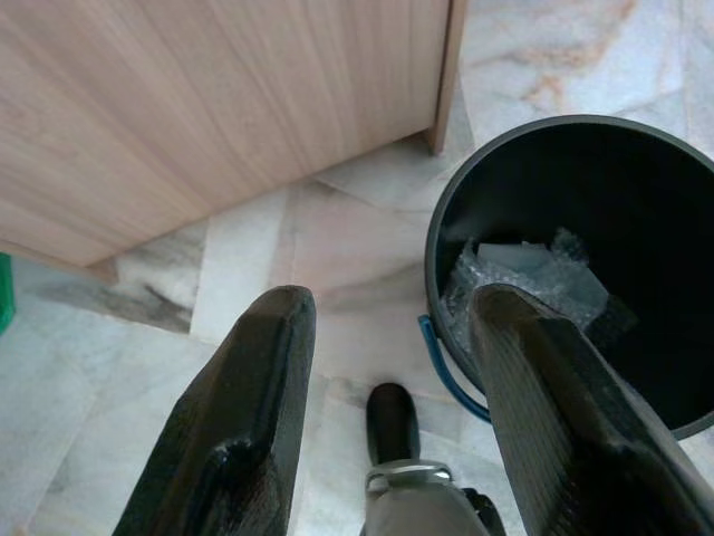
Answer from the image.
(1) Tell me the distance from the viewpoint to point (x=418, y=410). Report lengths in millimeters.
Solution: 633 mm or so.
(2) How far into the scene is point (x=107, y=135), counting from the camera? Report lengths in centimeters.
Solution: It's roughly 41.4 cm from the lens.
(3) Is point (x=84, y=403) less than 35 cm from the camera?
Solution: No.
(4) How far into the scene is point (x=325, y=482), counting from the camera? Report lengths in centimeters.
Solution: Maybe 62.0 cm.
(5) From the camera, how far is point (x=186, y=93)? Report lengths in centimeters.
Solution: Approximately 40.5 cm.
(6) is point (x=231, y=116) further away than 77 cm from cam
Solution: No.
